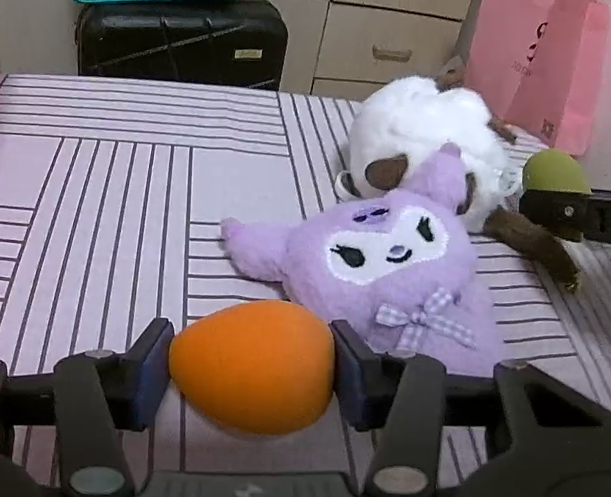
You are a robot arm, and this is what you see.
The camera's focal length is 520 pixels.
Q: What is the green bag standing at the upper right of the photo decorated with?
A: The bag is pink, with dark markings
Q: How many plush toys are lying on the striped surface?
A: Two
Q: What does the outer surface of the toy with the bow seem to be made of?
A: Soft plush fabric
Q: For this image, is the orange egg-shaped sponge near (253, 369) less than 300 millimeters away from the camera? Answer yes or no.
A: Yes
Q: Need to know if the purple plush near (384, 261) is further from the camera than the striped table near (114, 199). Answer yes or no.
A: No
